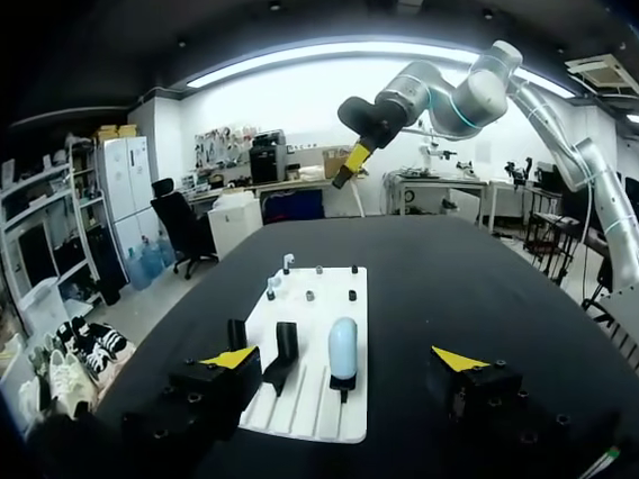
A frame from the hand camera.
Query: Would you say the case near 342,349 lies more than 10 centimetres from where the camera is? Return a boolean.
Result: True
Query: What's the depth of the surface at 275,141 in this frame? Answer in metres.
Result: 2.687 metres.
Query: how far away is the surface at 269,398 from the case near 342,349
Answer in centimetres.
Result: 8.8 centimetres.
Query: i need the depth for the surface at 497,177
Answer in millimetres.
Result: 2482 millimetres.
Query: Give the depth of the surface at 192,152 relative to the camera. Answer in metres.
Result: 3.287 metres.
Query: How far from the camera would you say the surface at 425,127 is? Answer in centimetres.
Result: 249.5 centimetres.
